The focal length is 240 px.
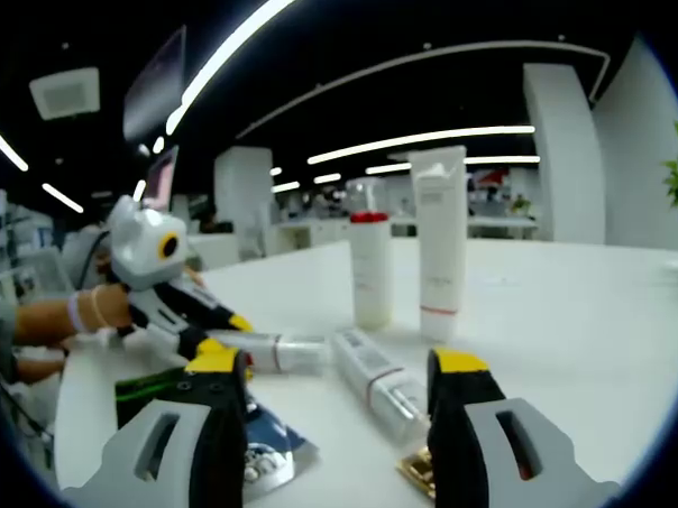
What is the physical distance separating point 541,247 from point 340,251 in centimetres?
72.3

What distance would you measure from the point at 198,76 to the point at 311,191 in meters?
3.73

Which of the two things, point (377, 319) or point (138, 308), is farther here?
point (377, 319)

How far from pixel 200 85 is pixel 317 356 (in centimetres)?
303.5

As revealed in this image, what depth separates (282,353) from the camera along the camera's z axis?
0.18m

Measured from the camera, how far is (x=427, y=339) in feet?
0.73

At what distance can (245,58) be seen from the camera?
1985 millimetres

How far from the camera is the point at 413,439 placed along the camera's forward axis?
103mm

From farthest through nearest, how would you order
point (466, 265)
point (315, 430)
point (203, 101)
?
point (203, 101), point (466, 265), point (315, 430)

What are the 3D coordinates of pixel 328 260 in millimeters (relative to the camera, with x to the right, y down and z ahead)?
(-30, 19, 675)

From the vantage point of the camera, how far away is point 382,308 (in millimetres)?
257

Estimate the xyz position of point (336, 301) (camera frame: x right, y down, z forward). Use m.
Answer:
(-0.004, 0.072, 0.361)

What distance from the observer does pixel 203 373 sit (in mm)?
74

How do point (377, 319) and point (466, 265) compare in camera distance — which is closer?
point (377, 319)

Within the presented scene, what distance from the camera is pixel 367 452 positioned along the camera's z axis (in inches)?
3.98

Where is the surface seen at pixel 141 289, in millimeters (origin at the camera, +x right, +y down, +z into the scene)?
(-182, 34, 164)

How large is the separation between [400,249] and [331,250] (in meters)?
0.24

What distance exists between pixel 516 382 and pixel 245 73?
139.78 inches

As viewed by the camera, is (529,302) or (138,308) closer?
(138,308)

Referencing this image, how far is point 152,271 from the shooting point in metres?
0.17

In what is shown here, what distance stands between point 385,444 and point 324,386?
0.241 ft

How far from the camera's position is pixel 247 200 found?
441.5cm

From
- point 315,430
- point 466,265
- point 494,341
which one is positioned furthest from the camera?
point 466,265
